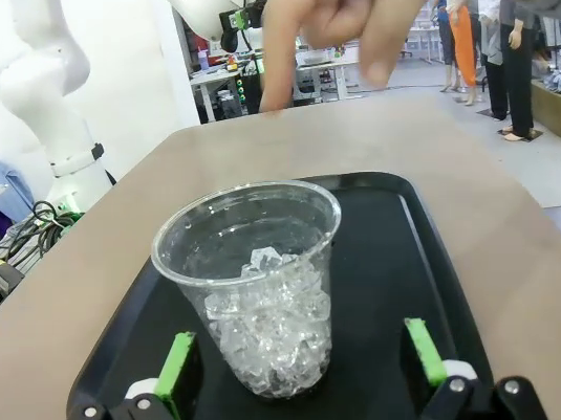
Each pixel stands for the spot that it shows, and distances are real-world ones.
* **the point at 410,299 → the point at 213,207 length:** 15.7 cm
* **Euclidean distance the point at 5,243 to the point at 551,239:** 102.5 cm
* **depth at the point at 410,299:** 25.8 cm
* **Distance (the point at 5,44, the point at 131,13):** 85.3 cm
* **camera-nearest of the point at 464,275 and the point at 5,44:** the point at 464,275
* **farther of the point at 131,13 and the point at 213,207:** the point at 131,13
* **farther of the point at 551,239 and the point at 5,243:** the point at 5,243
